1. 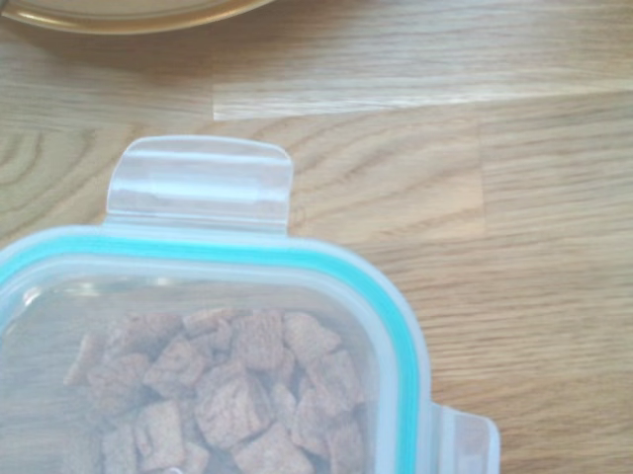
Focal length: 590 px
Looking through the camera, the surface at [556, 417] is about 20.6 centimeters away.
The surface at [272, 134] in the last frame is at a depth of 22.7 centimeters.
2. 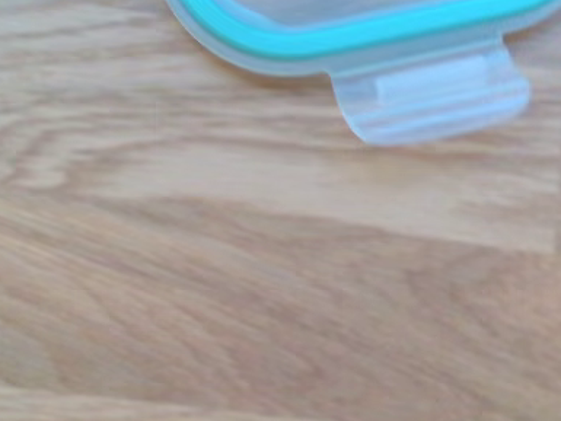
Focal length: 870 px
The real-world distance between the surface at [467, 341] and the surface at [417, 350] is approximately 1.4 centimeters.
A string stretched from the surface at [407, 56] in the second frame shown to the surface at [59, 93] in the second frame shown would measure 9.5 centimeters.
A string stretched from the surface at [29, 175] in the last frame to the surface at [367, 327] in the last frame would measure 9.9 centimeters.
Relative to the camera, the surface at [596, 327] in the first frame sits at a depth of 20.9 centimeters.
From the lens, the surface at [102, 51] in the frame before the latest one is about 23.6 centimeters away.
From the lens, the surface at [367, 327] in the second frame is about 23.7 centimeters away.
